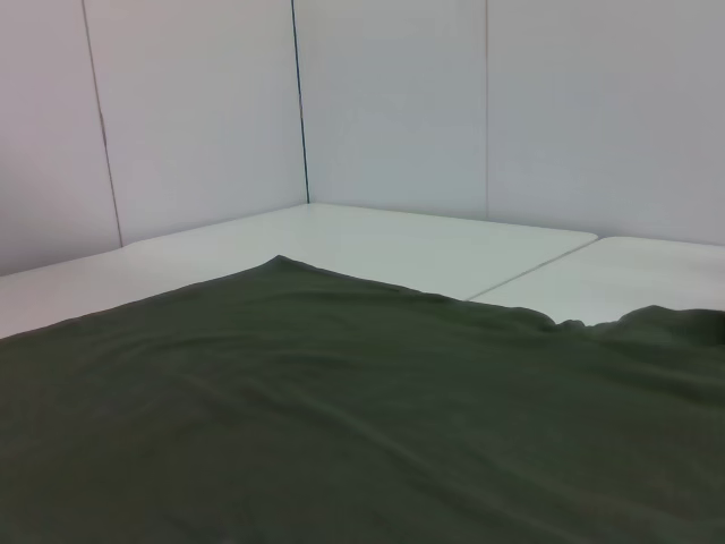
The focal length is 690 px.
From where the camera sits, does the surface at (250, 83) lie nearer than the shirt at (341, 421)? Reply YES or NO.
NO
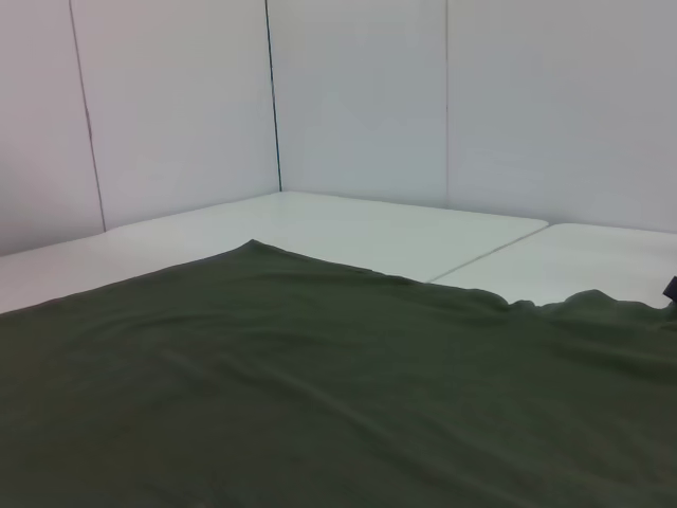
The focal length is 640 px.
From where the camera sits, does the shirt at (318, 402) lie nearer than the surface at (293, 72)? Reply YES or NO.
YES
